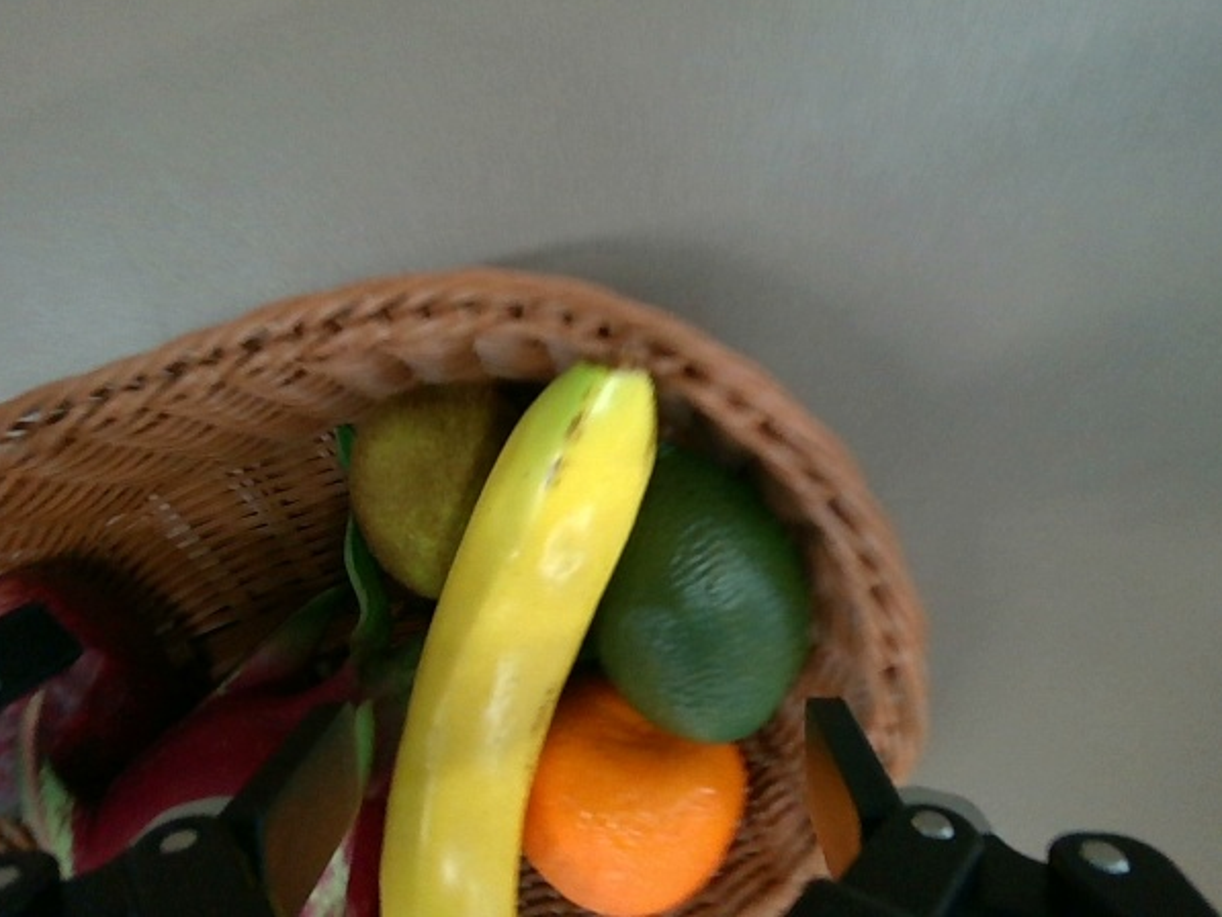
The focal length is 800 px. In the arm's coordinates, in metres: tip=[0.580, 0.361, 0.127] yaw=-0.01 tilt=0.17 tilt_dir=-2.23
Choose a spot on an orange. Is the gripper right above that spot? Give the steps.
Orange: at (639, 817)
Going straight down, the gripper lands at: (610, 605)
Gap right in the image ≈ 0.008 m
Gap up in the image ≈ -0.068 m
Image right, in the arm's axes = (cos(yaw), sin(yaw)) = (cos(-0.01), sin(-0.01)) = (1.000, -0.010)
Image up, in the arm's axes = (-sin(yaw), cos(yaw)) = (0.010, 1.000)
Move = gap right × image right + gap up × image up = 0.008 × (1.000, -0.010) + (-0.068) × (0.010, 1.000) = (0.007, -0.068) m
Goal = tip + move = (0.580, 0.361) + (0.007, -0.068) = (0.587, 0.293) m
Distance to move = √(0.007² + (-0.068)²) = 0.068 m
Lined up (within 0.02 m)? 0.068 ≥ 0.02, so no
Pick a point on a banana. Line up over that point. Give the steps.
Banana: at (518, 633)
Going straight down, the gripper lands at: (610, 605)
Gap right in the image ≈ -0.020 m
Gap up in the image ≈ 0.002 m
Image right, in the arm's axes = (cos(yaw), sin(yaw)) = (cos(-0.01), sin(-0.01)) = (1.000, -0.010)
Image up, in the arm's axes = (-sin(yaw), cos(yaw)) = (0.010, 1.000)
Move = gap right × image right + gap up × image up = -0.020 × (1.000, -0.010) + 0.002 × (0.010, 1.000) = (-0.020, 0.002) m
Goal = tip + move = (0.580, 0.361) + (-0.020, 0.002) = (0.560, 0.363) m
Distance to move = √((-0.020)² + 0.002²) = 0.02010 m
Lined up before moving (within 0.02 m)? 0.02010 ≥ 0.02, so no
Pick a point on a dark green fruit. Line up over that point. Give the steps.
Dark green fruit: at (701, 590)
Going straight down, the gripper lands at: (610, 605)
Gap right in the image ≈ 0.025 m
Gap up in the image ≈ 0.006 m
Image right, in the arm's axes = (cos(yaw), sin(yaw)) = (cos(-0.01), sin(-0.01)) = (1.000, -0.010)
Image up, in the arm's axes = (-sin(yaw), cos(yaw)) = (0.010, 1.000)
Move = gap right × image right + gap up × image up = 0.025 × (1.000, -0.010) + 0.006 × (0.010, 1.000) = (0.025, 0.006) m
Goal = tip + move = (0.580, 0.361) + (0.025, 0.006) = (0.605, 0.367) m
Distance to move = √(0.025² + 0.006²) = 0.026 m
Lined up before moving (within 0.02 m)? 0.026 ≥ 0.02, so no
